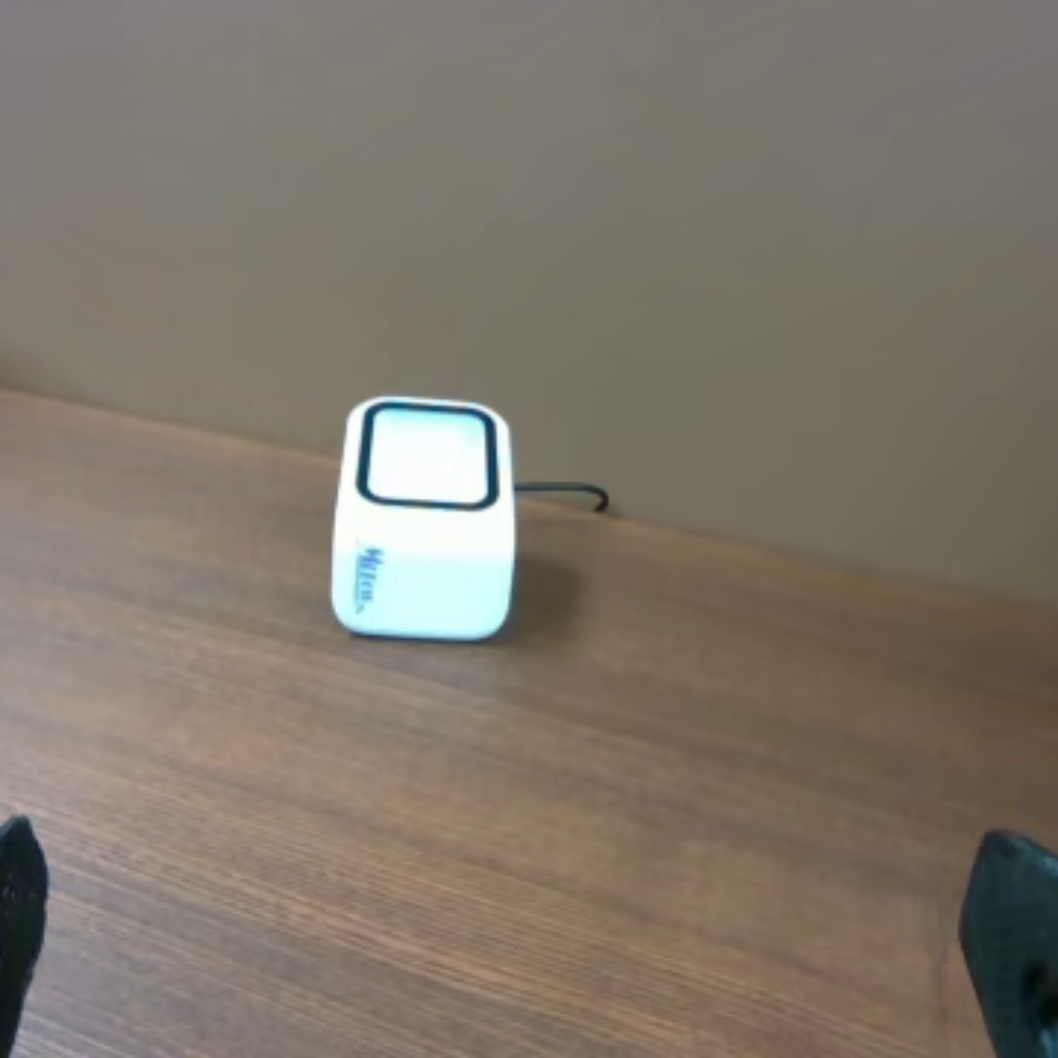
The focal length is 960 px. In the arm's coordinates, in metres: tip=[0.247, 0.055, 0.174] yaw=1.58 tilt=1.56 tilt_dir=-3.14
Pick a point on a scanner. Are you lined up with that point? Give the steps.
Scanner: at (427, 521)
Spot straight below the gripper: below the picture
Gap right in the picture ≈ -0.026 m
Gap up in the picture ≈ 0.352 m
Picture right, in the arm's axes = (cos(yaw), sin(yaw)) = (cos(1.58), sin(1.58)) = (-0.009, 1.000)
Picture up, in the arm's axes = (-sin(yaw), cos(yaw)) = (-1.000, -0.009)
Move = gap right × picture right + gap up × picture up = -0.026 × (-0.009, 1.000) + 0.352 × (-1.000, -0.009) = (-0.352, -0.029) m
Target = tip + move = (0.247, 0.055) + (-0.352, -0.029) = (-0.105, 0.026) m
Length of the move = √((-0.352)² + (-0.029)²) = 0.353 m
Lined up (within 0.02 m)? 0.353 ≥ 0.02, so no
